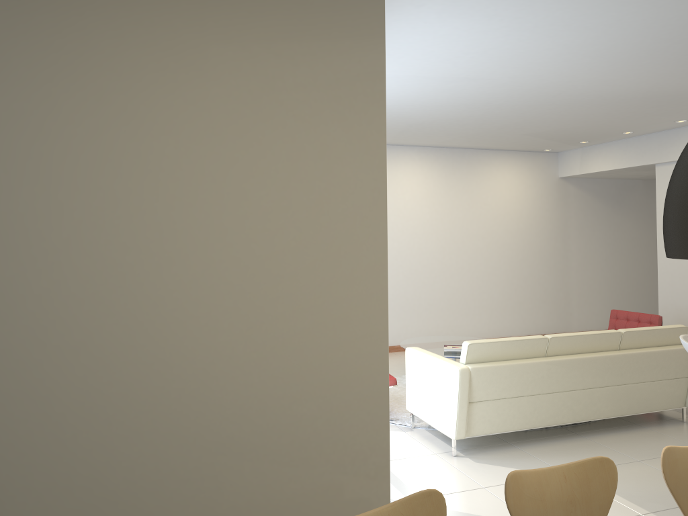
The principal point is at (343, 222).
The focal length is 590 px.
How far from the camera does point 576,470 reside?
7.58 ft

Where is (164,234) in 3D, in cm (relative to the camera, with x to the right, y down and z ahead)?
(-74, 5, 245)

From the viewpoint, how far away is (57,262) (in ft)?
7.61

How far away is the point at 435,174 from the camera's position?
944cm

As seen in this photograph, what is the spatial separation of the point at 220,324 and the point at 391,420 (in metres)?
3.63

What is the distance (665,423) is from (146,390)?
5075 millimetres

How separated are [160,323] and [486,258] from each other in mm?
7894

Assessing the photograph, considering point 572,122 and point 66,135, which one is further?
point 572,122

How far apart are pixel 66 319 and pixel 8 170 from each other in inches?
24.0

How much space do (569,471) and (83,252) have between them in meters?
2.08

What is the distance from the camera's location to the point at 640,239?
35.4 feet

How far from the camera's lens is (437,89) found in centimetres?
579

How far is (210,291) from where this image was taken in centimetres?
251

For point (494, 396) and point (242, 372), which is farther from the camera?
point (494, 396)

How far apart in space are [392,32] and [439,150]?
5.44m

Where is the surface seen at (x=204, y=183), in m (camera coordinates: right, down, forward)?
(-0.59, -0.17, 2.51)

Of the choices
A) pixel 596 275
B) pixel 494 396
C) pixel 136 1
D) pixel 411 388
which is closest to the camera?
pixel 136 1

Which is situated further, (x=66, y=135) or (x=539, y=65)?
(x=539, y=65)

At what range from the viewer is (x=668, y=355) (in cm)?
535

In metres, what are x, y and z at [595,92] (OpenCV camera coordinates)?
(2.52, -1.31, 5.96)

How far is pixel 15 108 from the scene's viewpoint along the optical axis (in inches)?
89.9

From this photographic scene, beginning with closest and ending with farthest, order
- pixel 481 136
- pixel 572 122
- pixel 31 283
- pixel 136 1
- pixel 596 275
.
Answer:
pixel 31 283
pixel 136 1
pixel 572 122
pixel 481 136
pixel 596 275

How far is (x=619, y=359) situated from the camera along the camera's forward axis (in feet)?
16.9
